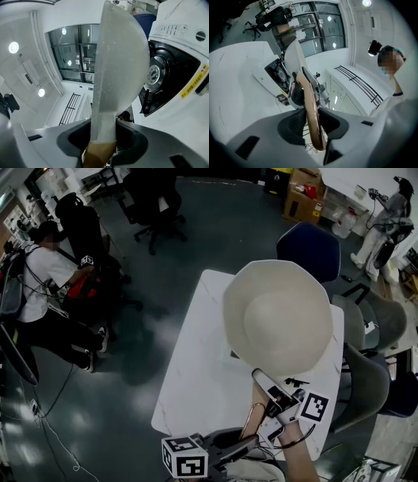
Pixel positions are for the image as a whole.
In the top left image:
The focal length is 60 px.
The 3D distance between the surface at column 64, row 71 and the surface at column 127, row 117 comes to 4.58 m.
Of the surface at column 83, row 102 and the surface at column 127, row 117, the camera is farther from the surface at column 83, row 102.
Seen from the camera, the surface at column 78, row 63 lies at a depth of 3.19 m.
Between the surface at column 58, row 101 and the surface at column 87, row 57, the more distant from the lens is the surface at column 58, row 101.
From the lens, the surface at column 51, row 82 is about 3.89 m away.
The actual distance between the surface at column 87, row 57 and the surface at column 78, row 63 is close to 0.61 m.
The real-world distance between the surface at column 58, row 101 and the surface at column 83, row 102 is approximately 2.20 m.
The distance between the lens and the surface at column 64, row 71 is 3.86 m.
